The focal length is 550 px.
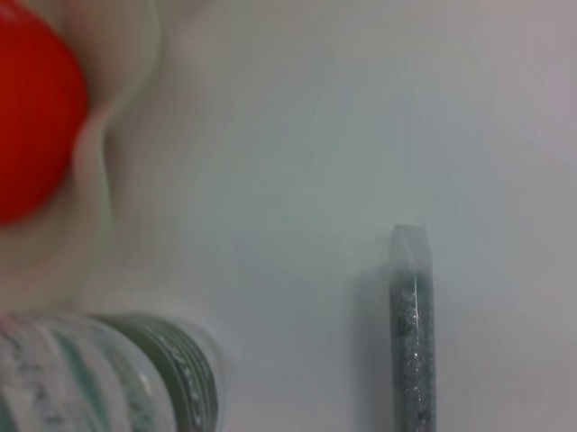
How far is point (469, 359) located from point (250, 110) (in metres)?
0.129

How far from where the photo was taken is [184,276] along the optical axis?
21.7 centimetres

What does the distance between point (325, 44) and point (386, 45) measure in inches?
0.96

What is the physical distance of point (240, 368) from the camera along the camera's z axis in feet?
0.690

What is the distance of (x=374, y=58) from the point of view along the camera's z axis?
0.735 feet

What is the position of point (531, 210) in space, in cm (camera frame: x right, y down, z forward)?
(9.5, -0.3, 21.1)

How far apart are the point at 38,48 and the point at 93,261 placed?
82 mm

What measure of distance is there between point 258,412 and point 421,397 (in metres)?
0.060

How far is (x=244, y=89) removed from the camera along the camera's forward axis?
22.7 cm

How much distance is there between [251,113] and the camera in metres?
0.225

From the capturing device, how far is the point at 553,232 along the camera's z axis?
0.210 meters

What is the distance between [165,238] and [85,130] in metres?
0.051

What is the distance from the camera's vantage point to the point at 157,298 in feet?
0.709

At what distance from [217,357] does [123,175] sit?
83 mm

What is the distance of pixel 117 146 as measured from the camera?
227mm

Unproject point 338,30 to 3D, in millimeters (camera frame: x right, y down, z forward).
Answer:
(23, -78, 227)

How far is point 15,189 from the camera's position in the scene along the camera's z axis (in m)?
0.192

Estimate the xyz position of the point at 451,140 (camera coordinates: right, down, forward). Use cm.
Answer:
(6.6, -3.1, 21.7)
